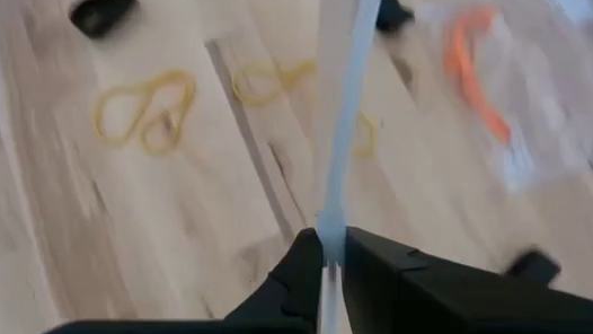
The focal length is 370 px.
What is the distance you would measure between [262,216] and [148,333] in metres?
0.24

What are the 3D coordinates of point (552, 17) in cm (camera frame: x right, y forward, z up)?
(20.3, 29.6, 11.8)

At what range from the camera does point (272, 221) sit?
0.880ft

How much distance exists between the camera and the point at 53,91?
0.29m

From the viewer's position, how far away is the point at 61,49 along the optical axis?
11.84 inches

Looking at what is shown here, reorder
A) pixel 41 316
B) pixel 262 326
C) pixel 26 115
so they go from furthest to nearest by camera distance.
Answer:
pixel 26 115, pixel 41 316, pixel 262 326

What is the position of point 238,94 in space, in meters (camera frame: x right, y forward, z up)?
(-0.046, 0.289, 0.057)

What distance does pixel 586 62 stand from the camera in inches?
11.33

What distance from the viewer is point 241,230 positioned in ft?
0.88

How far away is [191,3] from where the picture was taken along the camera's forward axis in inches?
12.08

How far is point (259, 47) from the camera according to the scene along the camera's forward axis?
0.974 feet

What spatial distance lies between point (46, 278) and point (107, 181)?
83 millimetres

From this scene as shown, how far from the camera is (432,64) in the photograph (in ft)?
0.95

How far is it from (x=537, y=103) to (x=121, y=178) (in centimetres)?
32.3

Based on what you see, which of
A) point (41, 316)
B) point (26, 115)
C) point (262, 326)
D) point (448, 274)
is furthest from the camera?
point (26, 115)

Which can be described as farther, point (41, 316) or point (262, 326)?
point (41, 316)

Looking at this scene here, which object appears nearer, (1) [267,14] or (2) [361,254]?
(2) [361,254]

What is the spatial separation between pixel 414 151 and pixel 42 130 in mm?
292

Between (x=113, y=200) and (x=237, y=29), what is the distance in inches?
6.56

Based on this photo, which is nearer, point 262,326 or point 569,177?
point 262,326

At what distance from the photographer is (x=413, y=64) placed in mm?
291

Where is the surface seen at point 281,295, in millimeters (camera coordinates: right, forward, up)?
(-3, 62, -22)

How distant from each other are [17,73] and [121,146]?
11.2cm
